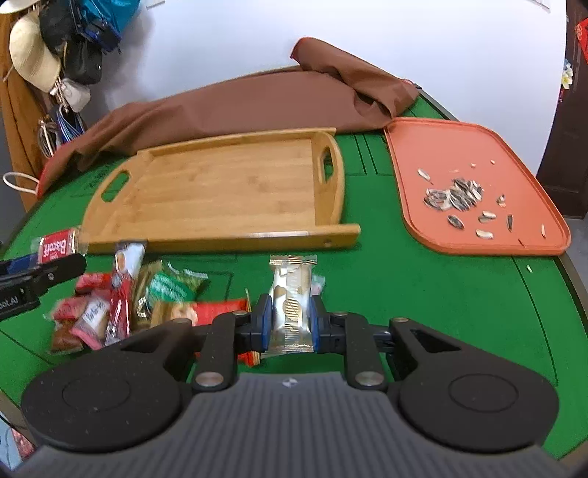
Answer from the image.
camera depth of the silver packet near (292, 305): 5 inches
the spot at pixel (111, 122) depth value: 21 inches
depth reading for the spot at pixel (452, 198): 12 inches
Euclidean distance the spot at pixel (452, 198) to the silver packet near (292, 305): 11 inches
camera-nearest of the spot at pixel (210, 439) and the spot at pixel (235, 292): the spot at pixel (210, 439)
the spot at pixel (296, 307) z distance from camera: 5 inches
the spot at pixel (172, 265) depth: 11 inches
